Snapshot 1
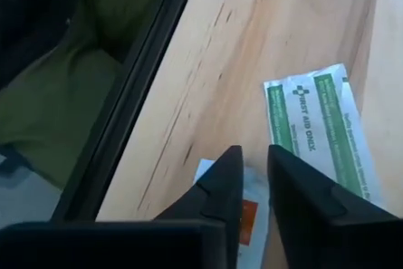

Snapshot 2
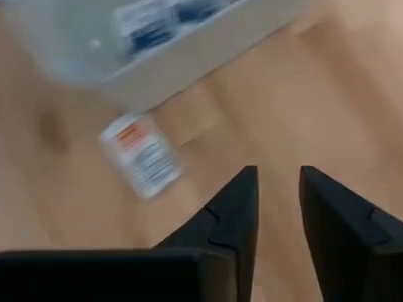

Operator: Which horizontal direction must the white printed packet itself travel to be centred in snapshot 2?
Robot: Right
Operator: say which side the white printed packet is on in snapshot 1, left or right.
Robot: Right
